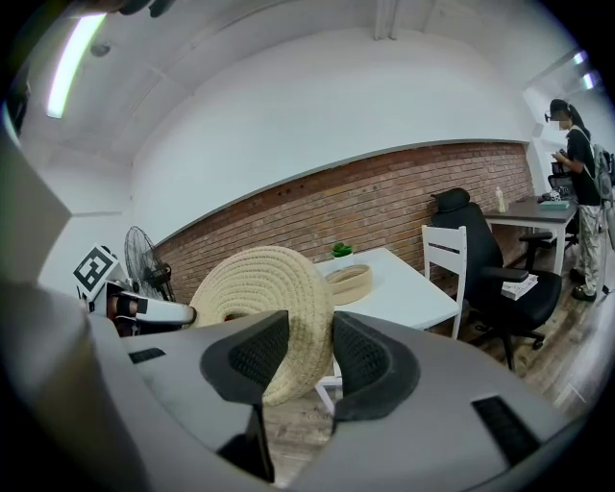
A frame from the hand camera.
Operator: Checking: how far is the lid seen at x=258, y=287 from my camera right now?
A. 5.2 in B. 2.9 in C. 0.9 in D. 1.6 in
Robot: A. 5.2 in
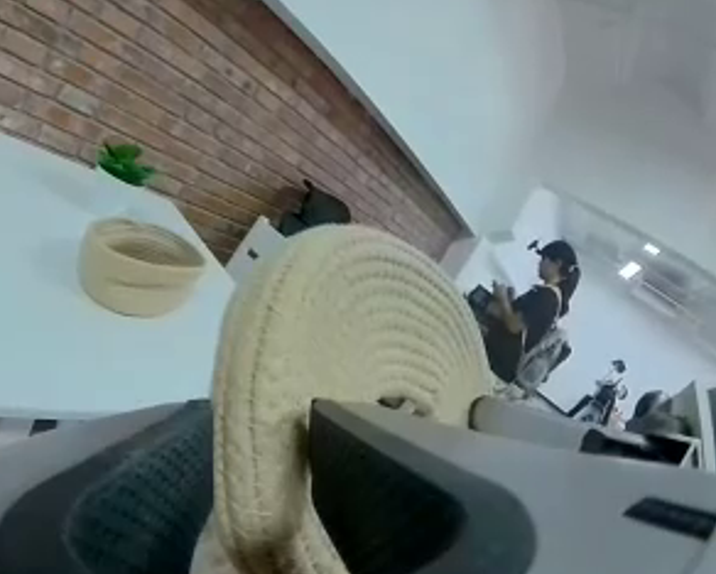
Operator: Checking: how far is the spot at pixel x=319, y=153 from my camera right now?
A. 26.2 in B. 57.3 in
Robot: B. 57.3 in
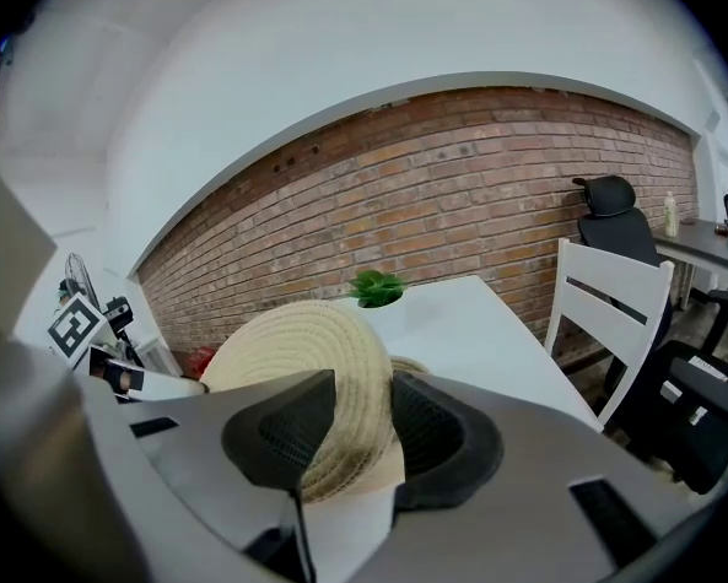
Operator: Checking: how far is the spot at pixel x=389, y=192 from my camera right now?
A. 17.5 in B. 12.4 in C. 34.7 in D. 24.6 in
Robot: D. 24.6 in
